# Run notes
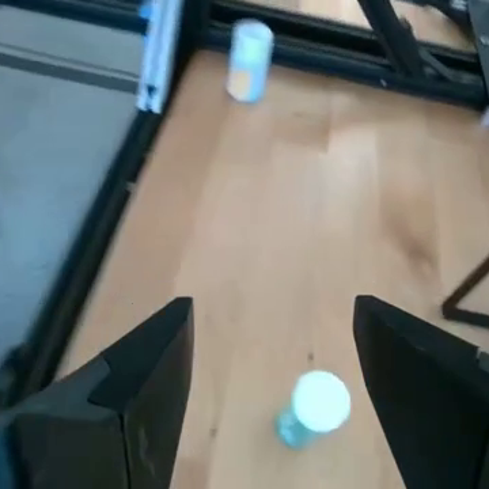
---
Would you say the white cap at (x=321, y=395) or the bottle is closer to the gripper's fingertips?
white cap
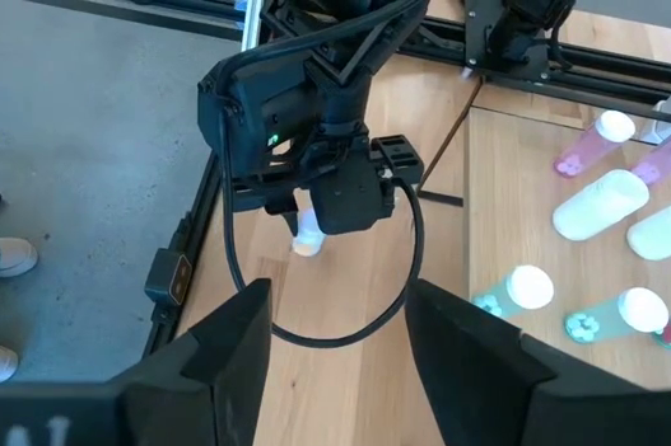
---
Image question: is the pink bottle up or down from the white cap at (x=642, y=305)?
up
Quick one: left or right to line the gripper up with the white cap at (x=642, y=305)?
right
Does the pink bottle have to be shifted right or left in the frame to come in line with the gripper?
left
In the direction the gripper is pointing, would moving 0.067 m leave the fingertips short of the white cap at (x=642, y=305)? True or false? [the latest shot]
true
